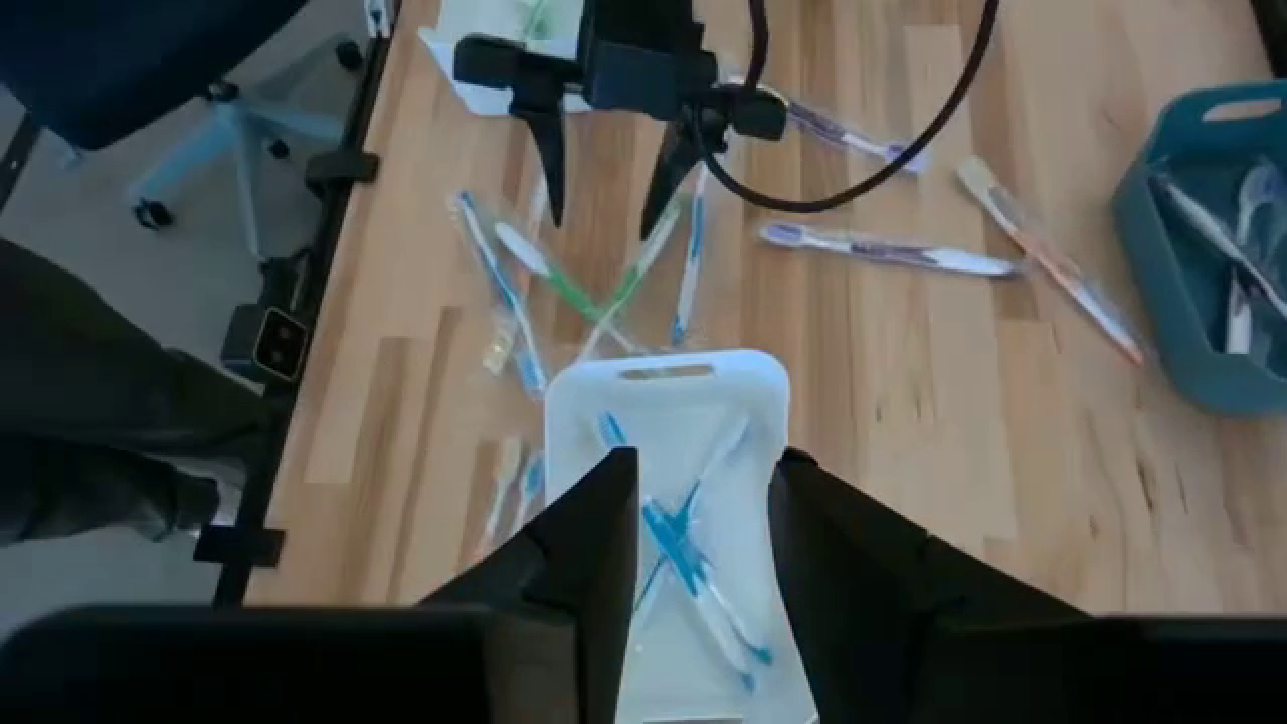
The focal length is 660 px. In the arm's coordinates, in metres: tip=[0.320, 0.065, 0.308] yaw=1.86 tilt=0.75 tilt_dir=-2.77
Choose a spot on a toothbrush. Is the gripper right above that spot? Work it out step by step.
Toothbrush: pixel (855, 244)
Spot straight below the gripper: (700, 588)
Gap right in the picture ≈ 0.120 m
Gap up in the picture ≈ 0.236 m
Picture right, in the arm's axes = (cos(yaw), sin(yaw)) = (cos(1.86), sin(1.86)) = (-0.285, 0.958)
Picture up, in the arm's axes = (-sin(yaw), cos(yaw)) = (-0.958, -0.285)
Move = gap right * picture right + gap up * picture up = 0.120 * (-0.285, 0.958) + 0.236 * (-0.958, -0.285) = (-0.260, 0.048) m
New position = tip + move = (0.320, 0.065) + (-0.260, 0.048) = (0.060, 0.113) m
Distance to move = sqrt((-0.260)^2 + 0.048^2) = 0.264 m
Lined up (within 0.02 m)? 0.264 >= 0.02, so no
